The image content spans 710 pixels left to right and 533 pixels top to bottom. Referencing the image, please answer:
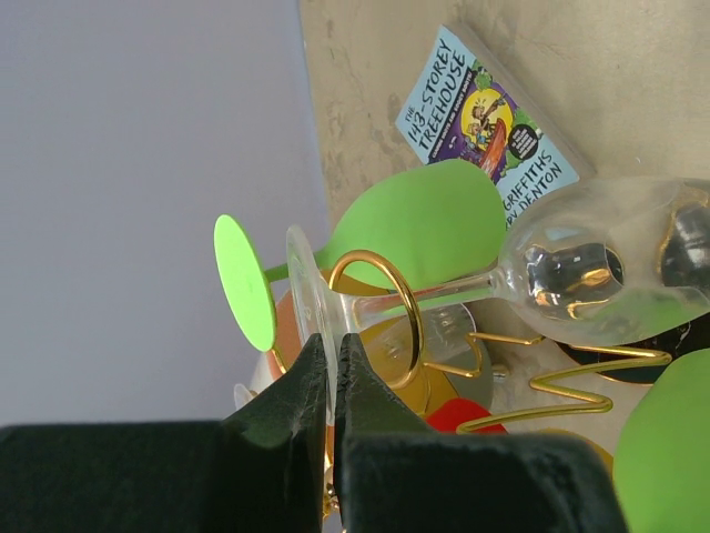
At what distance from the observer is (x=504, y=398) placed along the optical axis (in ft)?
1.702

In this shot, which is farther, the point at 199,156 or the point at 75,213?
the point at 199,156

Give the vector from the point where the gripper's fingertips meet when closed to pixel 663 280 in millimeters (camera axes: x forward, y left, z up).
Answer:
(5, -117, 21)

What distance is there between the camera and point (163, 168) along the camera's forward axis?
58.7 centimetres

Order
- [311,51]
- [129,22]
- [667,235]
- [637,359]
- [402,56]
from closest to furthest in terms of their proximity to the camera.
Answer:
[667,235] < [637,359] < [402,56] < [129,22] < [311,51]

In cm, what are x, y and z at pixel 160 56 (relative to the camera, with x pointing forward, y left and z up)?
(56.2, 26.4, 28.1)

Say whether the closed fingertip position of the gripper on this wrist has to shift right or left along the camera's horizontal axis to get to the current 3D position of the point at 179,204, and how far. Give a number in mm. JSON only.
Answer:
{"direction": "left", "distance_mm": 248}

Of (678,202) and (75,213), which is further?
(75,213)

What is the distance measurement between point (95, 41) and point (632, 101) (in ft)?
1.922

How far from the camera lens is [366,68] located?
55.0cm

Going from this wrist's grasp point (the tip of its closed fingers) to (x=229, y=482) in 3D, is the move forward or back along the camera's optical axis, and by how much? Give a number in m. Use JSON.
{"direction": "back", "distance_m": 0.109}

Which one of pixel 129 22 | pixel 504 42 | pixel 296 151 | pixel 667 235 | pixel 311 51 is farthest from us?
pixel 296 151

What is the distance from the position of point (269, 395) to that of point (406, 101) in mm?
455

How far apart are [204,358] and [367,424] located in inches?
26.96

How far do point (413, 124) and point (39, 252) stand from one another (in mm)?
478

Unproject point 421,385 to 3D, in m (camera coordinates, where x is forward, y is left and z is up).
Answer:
(0.424, -0.059, -0.114)

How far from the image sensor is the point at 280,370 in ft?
1.283

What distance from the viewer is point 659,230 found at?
6.05 inches

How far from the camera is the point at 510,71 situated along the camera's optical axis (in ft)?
1.308

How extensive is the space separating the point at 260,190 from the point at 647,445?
1.954 feet

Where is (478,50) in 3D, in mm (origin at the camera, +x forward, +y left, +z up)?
(397, -110, 203)

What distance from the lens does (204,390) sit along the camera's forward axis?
671mm

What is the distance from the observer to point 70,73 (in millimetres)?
512

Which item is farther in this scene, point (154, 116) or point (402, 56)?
point (154, 116)

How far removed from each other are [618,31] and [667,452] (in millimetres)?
305

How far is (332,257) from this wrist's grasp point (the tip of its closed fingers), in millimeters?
109

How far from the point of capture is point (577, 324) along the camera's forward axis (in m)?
0.155
